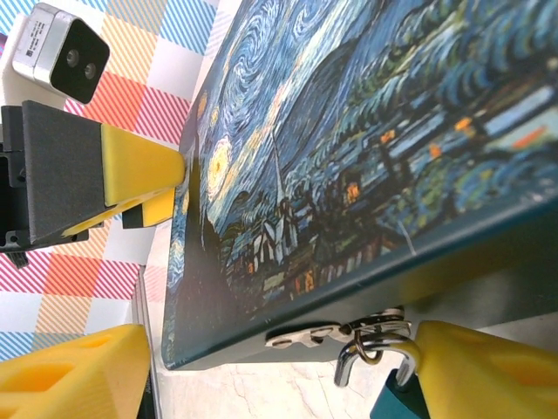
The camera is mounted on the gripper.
Operator: Can you see whether point column 146, row 20 or the padlock seen at column 395, row 404 is farther from the camera? Tell me briefly.
Robot: Point column 146, row 20, it's more distant.
Operator: Is the latch seen at column 302, row 335 farther from the camera than point column 184, row 17?
Robot: No
Operator: How far into the scene is point column 303, row 388, counting from the camera? Tell me briefly.
Robot: I'd estimate 172 mm.
Operator: What's the camera depth reading for point column 438, row 327? Tell me briefly.
Robot: That's 83 mm.
Operator: What distance is point column 248, row 118 from the camera at? Tell me briefly.
Robot: I'd say 102 mm.
